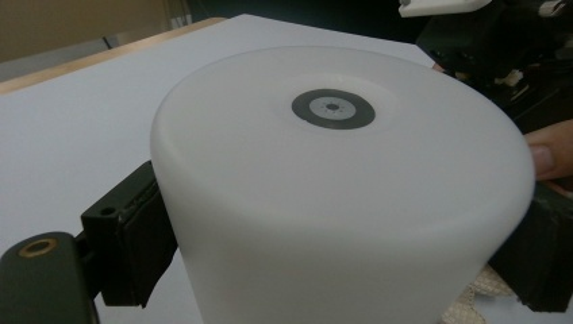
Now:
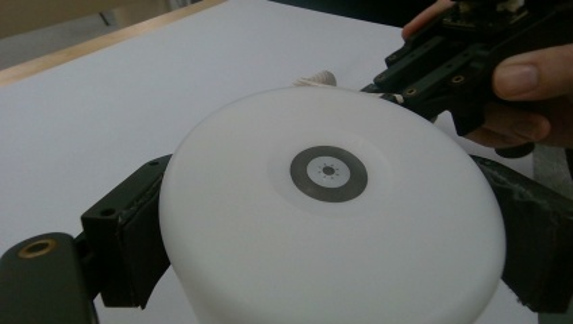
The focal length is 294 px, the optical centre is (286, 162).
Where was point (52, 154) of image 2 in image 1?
[42, 162]
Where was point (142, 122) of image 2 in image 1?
[140, 130]
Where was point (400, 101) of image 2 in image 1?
hidden
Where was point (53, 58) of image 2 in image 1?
[52, 72]
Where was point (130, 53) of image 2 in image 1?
[130, 65]
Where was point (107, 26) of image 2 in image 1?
[110, 50]
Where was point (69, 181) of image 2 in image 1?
[58, 189]
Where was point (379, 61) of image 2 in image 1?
hidden
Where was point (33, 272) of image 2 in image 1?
on the gripper
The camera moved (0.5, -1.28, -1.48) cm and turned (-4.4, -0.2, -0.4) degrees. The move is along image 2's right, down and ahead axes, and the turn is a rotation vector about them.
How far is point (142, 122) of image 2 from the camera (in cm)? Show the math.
In image 1: (140, 130)
Lens distortion: small
With the camera's turn undone = (140, 130) rotated by (4.4, 0.2, 0.4) degrees = (140, 106)
Shift in y = 106 − 122 = -16 px
Pixels from centre = 106 − 162 = -56 px
Depth = (focal length × move down − pixels from centre × move ahead) ÷ shift = (294 × (-1.28) − (-56) × (-1.48)) ÷ (-16) = (-376.32 − 82.88) ÷ (-16) = -459.2 ÷ (-16) = 28.7 cm
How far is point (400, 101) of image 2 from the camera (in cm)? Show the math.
In image 1: hidden, so can't triangulate
Depth ≈ 15.9 cm
